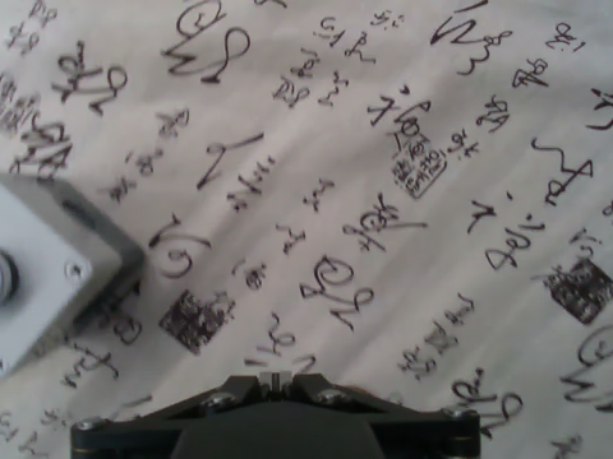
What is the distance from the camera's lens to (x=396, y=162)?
34.3cm

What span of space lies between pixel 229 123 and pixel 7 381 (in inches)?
8.25

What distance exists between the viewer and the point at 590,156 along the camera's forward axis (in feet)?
1.118

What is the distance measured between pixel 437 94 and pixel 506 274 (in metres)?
0.112

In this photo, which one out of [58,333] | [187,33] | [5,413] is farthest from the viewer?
[5,413]

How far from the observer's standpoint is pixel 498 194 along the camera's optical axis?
1.122 ft

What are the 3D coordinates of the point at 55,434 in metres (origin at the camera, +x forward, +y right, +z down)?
(0.352, -0.154, 0.126)

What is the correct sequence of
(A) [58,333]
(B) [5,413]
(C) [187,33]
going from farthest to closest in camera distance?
1. (B) [5,413]
2. (C) [187,33]
3. (A) [58,333]

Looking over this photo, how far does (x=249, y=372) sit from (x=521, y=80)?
0.233 metres

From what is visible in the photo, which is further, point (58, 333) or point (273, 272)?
point (273, 272)

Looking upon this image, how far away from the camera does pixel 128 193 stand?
34.6 centimetres

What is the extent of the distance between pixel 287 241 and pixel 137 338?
0.359 ft

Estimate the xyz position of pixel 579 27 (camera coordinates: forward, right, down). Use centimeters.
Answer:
(33.4, 15.5, -11.5)

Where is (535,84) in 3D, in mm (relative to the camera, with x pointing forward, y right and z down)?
(334, 130, -82)

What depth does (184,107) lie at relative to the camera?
0.342 metres

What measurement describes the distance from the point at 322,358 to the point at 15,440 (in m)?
0.196

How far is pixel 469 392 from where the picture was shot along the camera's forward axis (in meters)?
0.348

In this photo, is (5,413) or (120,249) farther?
(5,413)

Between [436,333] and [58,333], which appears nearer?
[58,333]

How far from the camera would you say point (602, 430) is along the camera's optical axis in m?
0.347

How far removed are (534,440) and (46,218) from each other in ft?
0.980

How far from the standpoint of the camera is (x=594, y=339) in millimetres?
345

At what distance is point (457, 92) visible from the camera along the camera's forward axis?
1.100ft
